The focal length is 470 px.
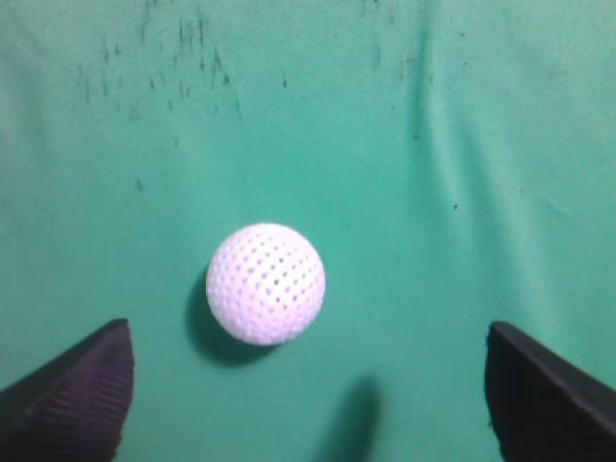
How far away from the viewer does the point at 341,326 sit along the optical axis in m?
0.181

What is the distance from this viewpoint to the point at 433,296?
0.180 metres

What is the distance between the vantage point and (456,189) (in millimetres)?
178

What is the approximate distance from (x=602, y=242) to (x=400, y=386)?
0.093m

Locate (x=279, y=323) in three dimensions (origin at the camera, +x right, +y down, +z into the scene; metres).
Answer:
(-0.009, 0.034, 0.146)

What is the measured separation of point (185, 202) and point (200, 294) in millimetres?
36

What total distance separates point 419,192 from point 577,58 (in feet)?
0.250

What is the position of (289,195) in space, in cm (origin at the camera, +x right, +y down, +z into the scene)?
(-0.8, -0.7, 17.9)

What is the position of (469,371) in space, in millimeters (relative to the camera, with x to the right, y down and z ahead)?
(61, 60, 181)

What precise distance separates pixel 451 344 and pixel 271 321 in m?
0.077

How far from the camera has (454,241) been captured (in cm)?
17.9

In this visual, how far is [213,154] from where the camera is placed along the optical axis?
17.9cm

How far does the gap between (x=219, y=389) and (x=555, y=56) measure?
0.178m

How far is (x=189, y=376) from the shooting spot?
0.602 ft

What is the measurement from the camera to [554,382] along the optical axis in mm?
88

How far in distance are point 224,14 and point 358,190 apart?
0.082 metres

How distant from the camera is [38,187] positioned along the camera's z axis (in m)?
0.181

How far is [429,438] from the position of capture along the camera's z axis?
183 mm
